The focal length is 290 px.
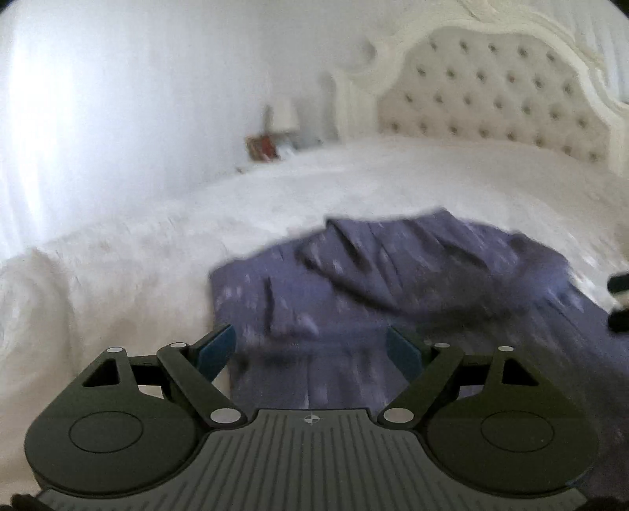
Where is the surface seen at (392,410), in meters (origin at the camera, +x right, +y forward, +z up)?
(0.020, 0.063, -0.035)

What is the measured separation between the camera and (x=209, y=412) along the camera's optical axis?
0.06 m

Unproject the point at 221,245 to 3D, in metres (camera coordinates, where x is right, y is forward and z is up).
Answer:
(-0.146, 0.476, 0.031)

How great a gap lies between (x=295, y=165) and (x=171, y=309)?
83.4cm

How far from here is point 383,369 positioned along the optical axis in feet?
0.72

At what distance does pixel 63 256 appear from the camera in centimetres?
42.7

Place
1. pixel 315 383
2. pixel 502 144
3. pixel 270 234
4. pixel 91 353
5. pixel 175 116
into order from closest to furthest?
pixel 315 383, pixel 91 353, pixel 270 234, pixel 502 144, pixel 175 116

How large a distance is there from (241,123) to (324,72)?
0.60 metres

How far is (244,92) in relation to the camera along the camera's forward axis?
5.252ft

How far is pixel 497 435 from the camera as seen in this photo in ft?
0.15

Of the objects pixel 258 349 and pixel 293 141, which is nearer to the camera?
pixel 258 349

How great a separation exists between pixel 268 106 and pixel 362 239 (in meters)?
1.72

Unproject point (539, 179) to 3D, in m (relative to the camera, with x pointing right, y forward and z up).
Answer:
(0.730, 0.701, 0.268)

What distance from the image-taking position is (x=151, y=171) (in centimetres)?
127.7

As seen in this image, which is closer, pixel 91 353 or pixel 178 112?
pixel 91 353

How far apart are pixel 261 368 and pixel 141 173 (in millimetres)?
1387

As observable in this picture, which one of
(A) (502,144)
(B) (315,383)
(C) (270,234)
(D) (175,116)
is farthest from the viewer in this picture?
(D) (175,116)

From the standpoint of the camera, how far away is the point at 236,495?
0.131 ft

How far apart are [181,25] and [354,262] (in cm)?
168.3

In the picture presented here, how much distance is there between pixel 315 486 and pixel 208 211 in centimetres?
63.6

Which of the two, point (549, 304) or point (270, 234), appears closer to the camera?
point (549, 304)

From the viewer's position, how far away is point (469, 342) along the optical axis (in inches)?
9.56

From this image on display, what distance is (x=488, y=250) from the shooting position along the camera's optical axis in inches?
14.90
